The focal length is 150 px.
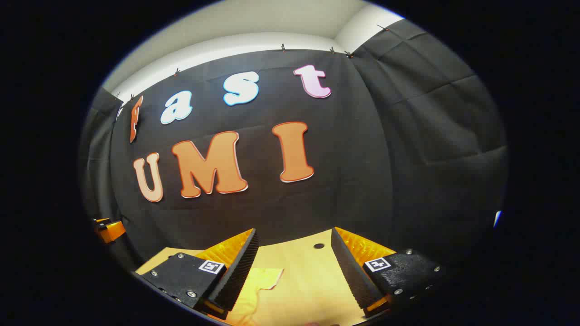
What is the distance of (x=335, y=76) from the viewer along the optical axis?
0.757 meters

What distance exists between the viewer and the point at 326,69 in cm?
74.2

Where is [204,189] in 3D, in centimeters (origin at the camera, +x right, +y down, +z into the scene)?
(-41.7, 12.1, 60.6)

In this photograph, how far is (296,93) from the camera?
0.704 m

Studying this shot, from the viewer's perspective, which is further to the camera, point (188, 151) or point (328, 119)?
point (328, 119)

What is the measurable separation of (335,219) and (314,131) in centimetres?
57.3

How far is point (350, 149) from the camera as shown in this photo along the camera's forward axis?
2.480 feet

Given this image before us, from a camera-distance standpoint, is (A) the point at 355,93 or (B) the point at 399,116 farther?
(A) the point at 355,93

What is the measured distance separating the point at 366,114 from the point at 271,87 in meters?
0.562

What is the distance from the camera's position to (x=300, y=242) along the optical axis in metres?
0.658

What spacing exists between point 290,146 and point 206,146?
0.410 metres

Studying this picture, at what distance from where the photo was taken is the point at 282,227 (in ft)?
2.302

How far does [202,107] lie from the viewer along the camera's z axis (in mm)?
597

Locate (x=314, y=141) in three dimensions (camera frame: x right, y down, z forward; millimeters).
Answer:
(121, -149, 720)

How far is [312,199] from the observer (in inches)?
28.57

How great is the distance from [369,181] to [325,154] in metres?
0.305

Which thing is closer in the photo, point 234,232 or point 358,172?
point 234,232

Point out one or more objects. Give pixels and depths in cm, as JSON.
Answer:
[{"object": "table", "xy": [312, 271], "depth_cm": 39.2}]
